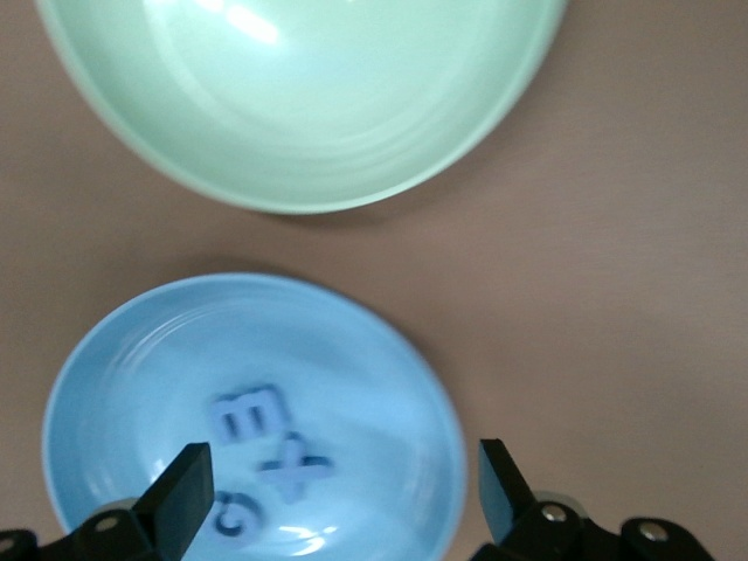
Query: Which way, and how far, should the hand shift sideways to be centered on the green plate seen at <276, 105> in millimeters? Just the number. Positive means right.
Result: -32
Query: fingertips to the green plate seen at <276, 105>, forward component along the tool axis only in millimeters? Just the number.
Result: 49
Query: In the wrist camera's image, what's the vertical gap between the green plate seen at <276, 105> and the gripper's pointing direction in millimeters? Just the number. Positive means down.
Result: -132
